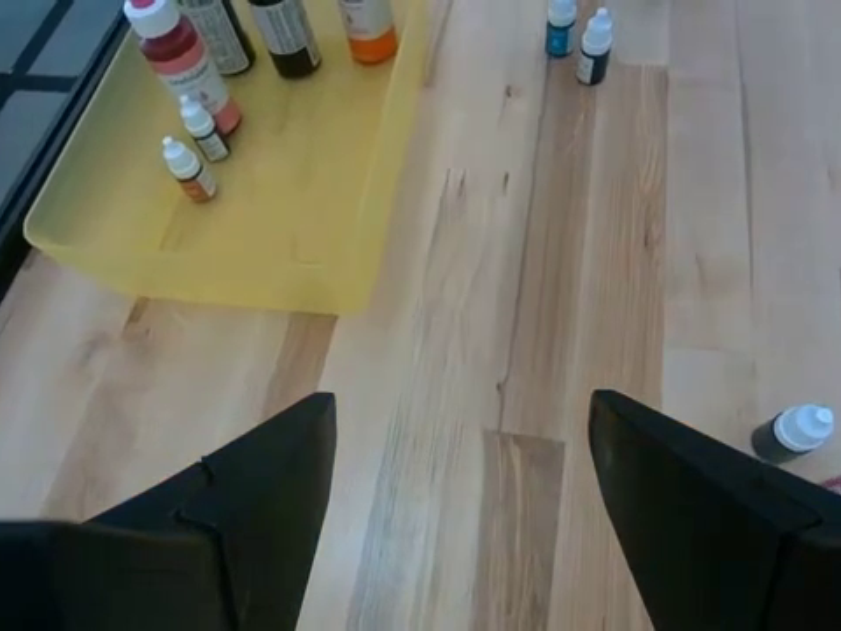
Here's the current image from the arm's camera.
1. Which way does the white cap at <806, 421> slide in the picture if it's pulled toward the red bottle at <172, 44>, right or left?
A) right B) left
B) left
2. Suppose the image is mirrored so that its left and right trade places. Is the red bottle at <172, 44> then on the left or right side?
A) left B) right
B) right
3. If this image is rotated 90 degrees clockwise, would the white cap at <806, 421> end up below or above the gripper?
A) above B) below
B) below
